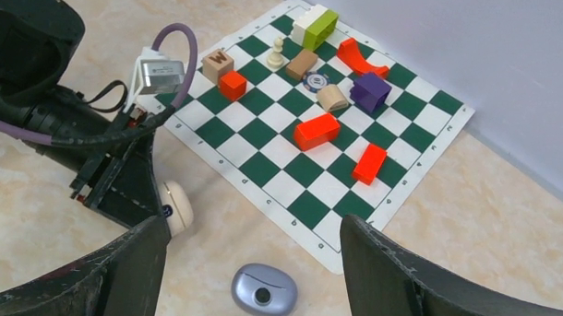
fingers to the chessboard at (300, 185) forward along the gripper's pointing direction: 0.205 m.
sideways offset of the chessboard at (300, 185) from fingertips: Right: 0.046 m.
